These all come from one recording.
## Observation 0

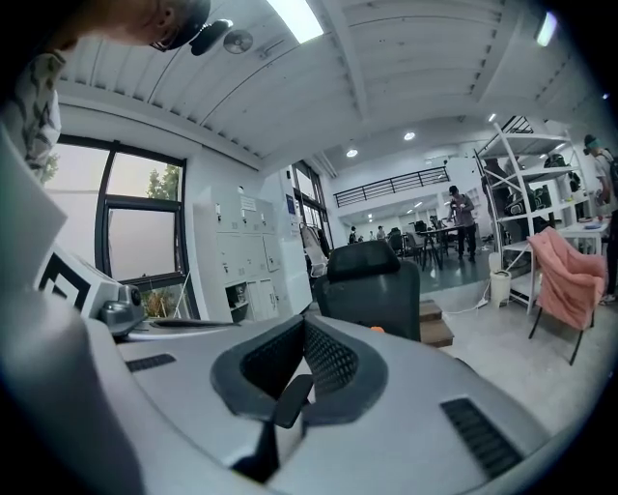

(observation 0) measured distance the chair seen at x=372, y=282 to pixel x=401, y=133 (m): 6.0
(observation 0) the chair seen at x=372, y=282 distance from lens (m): 0.7
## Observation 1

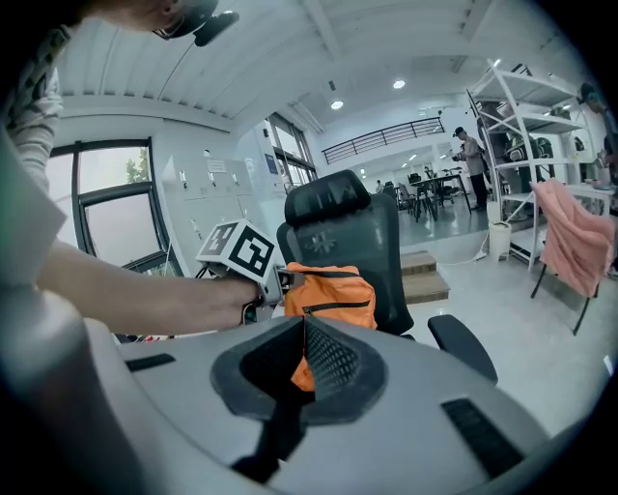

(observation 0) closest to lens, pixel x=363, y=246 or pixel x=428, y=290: pixel x=363, y=246
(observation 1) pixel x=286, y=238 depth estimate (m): 0.7
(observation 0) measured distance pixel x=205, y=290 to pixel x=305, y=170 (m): 4.7
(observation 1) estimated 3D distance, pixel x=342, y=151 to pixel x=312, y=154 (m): 1.1
